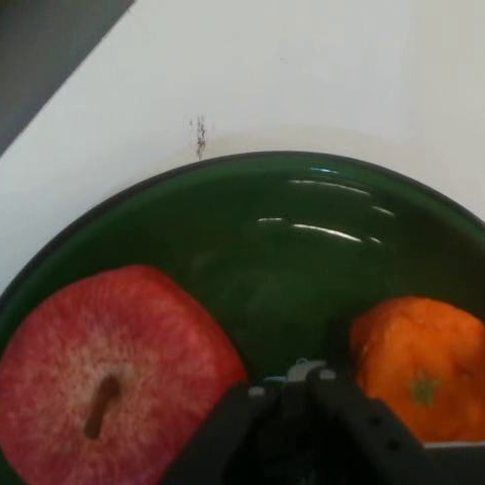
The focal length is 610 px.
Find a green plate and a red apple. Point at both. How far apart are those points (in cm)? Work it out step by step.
Green plate: at (288, 243), depth: about 23.8 cm
Red apple: at (113, 371), depth: about 17.6 cm
Offset in the image plane: about 6.0 cm
Depth offset = 23.8 - 17.6 = 6.2 cm
Total distance = sqrt(offset in the image plane^2 + depth offset^2) = sqrt(6.0^2 + 6.2^2) = 8.6 cm
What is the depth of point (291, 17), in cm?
26.8
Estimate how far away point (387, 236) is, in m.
0.233
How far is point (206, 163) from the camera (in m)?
0.223
